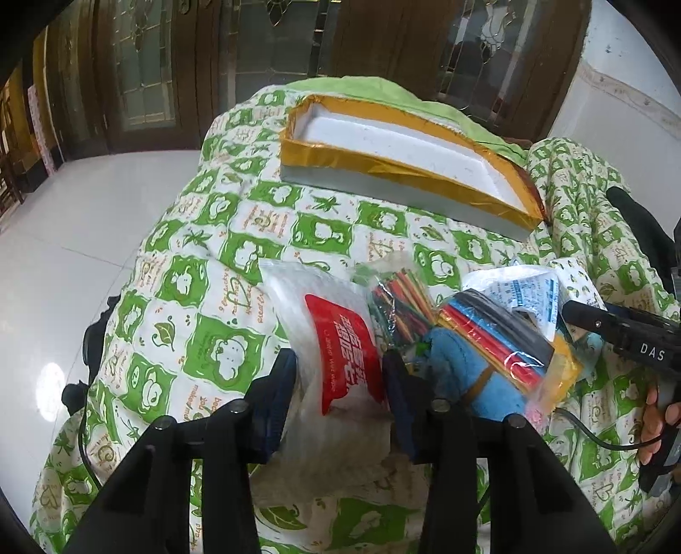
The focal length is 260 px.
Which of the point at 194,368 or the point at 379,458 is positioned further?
the point at 194,368

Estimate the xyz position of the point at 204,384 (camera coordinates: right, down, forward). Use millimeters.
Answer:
(-73, 53, 122)

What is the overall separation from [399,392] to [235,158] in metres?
0.283

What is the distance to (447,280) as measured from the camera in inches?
7.71

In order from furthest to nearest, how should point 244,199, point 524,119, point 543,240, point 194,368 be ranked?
point 524,119 > point 543,240 > point 244,199 > point 194,368

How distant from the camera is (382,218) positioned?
222 mm

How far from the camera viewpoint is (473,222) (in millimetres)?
246

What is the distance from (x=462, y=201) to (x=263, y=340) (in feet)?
0.699

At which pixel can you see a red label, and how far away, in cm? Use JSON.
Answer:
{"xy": [341, 354], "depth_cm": 10.2}

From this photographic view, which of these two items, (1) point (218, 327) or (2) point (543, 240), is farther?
(2) point (543, 240)

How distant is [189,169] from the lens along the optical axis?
100.1cm

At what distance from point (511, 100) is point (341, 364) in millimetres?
1260

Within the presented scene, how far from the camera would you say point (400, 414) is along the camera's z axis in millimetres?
78

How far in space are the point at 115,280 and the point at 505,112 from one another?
1621mm

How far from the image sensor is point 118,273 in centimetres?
63.1

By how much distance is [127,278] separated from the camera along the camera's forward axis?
628 mm

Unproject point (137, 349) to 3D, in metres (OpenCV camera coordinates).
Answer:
(-0.132, 0.040, 0.130)

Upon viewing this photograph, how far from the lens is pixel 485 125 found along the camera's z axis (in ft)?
2.799
